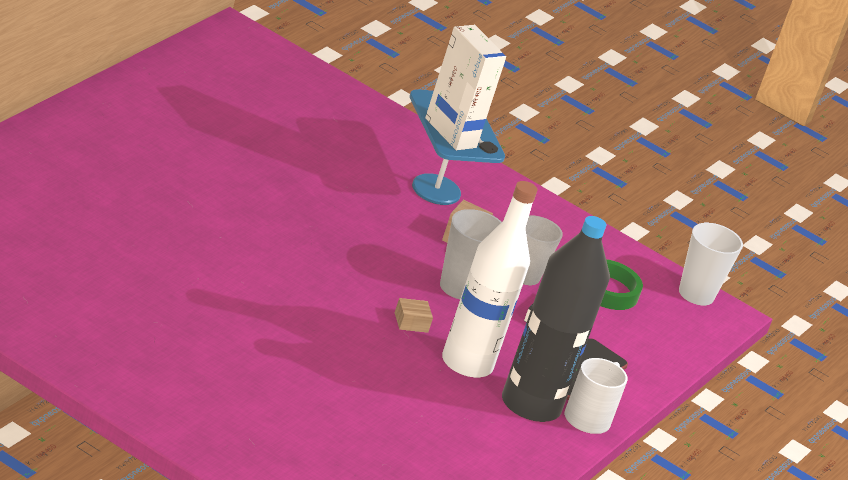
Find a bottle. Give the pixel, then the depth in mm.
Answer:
(491,291), 4536 mm

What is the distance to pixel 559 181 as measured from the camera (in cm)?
639.8

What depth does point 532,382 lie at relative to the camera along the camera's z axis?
14.882 feet

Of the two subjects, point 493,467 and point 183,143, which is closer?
point 493,467

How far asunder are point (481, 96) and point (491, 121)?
169.6 centimetres

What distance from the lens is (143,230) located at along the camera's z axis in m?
4.700

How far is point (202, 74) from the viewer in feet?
16.733

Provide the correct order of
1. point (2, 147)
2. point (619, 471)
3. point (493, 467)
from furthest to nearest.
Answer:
point (619, 471), point (2, 147), point (493, 467)

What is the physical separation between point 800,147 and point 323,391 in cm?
248.3

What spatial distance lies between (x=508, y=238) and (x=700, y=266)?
0.483 meters

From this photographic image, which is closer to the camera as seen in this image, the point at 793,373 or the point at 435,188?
the point at 435,188

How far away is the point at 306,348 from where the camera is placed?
4.566 meters

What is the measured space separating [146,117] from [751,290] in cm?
169.1

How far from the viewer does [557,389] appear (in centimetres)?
454.3

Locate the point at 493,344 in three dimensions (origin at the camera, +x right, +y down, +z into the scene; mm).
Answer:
(97, 146, 4592)

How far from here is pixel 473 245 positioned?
15.440ft

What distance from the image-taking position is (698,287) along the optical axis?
16.110 feet

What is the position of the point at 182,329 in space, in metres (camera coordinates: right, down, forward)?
(-0.333, 0.123, 4.525)
